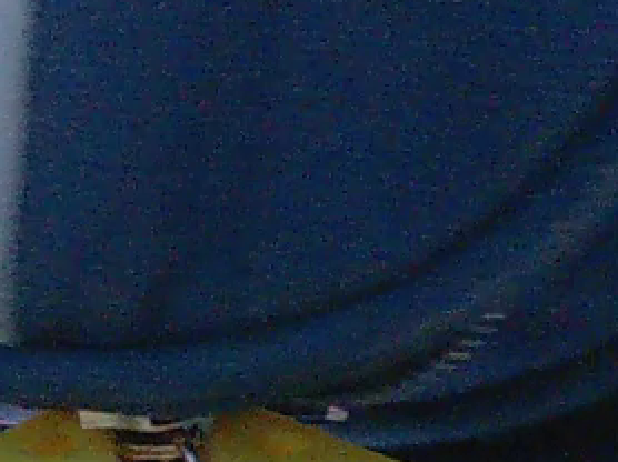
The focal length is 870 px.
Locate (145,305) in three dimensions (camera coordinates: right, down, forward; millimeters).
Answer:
(-14, 7, 76)

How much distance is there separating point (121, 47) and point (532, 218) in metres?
0.04

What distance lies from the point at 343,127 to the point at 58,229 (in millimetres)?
27

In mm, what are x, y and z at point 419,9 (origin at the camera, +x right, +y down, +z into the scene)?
(10, -20, 79)

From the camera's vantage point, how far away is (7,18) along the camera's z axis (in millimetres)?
65

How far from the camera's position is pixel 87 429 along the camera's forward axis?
8.3cm

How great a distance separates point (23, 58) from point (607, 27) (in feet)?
0.17

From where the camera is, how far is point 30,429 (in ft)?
0.27

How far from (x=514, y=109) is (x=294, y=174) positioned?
2.1 centimetres

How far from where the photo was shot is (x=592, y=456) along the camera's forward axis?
111 millimetres

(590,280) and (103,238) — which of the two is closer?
(103,238)

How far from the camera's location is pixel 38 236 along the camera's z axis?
0.07 meters

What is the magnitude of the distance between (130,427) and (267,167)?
2.8 centimetres

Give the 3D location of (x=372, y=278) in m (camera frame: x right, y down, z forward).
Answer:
(0.005, 0.004, 0.082)

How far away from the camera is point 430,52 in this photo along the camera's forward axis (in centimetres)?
8.1

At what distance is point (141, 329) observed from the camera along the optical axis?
0.08 meters

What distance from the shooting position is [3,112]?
0.07m

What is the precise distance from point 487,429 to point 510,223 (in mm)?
32

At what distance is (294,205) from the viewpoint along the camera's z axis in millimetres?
79
